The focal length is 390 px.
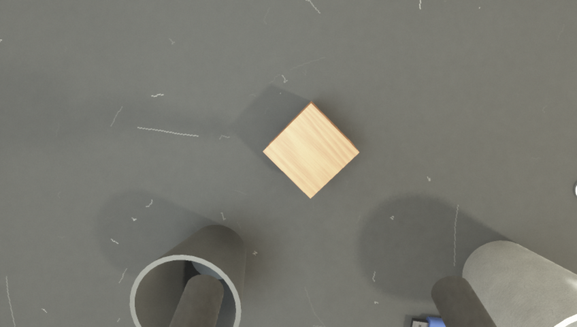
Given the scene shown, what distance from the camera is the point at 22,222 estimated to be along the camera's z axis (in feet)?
1.020

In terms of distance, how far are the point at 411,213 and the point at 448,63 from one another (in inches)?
4.36

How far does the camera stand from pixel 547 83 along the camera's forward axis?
26.8 centimetres

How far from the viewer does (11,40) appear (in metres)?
0.284

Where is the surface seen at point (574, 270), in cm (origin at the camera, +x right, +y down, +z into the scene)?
(21.5, 8.0, 29.1)

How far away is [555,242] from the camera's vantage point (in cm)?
28.8

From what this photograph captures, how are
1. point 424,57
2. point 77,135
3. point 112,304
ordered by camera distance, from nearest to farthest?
point 424,57, point 77,135, point 112,304

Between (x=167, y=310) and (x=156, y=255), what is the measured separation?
0.063m

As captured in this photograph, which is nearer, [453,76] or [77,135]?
[453,76]

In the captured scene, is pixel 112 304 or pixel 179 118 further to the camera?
pixel 112 304

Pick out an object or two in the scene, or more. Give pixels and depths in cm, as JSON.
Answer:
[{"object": "block", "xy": [311, 150], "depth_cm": 24.3}, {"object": "cup", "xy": [173, 276], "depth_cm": 27.7}]

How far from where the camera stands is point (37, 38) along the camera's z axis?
11.13 inches

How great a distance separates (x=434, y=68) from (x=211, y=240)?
0.193 m

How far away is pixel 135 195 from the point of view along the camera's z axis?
301 mm

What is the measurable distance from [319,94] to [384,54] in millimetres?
53

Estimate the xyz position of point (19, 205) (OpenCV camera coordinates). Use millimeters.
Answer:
(-214, 33, 308)

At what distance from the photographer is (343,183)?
28.9 cm

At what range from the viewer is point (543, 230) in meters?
0.287
